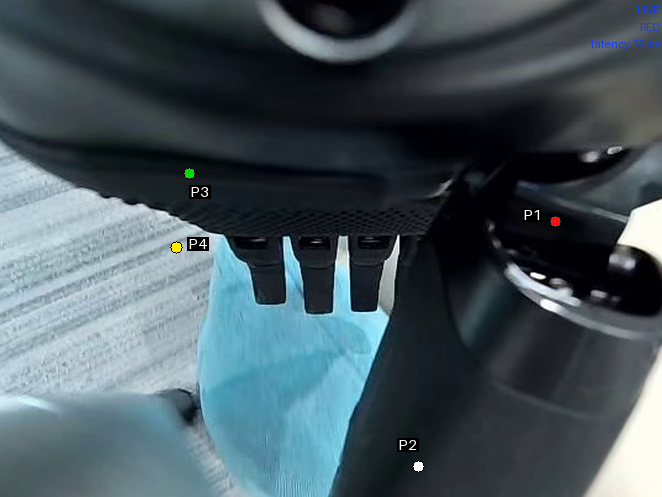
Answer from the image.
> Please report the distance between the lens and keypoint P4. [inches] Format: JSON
{"result_in": 26.0}
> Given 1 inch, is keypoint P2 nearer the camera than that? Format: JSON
{"result": false}
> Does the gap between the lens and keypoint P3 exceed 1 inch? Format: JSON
{"result": true}
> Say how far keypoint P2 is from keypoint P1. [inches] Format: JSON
{"result_in": 2.0}
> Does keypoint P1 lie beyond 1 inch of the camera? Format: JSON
{"result": true}
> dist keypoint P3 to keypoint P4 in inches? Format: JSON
{"result_in": 25.4}
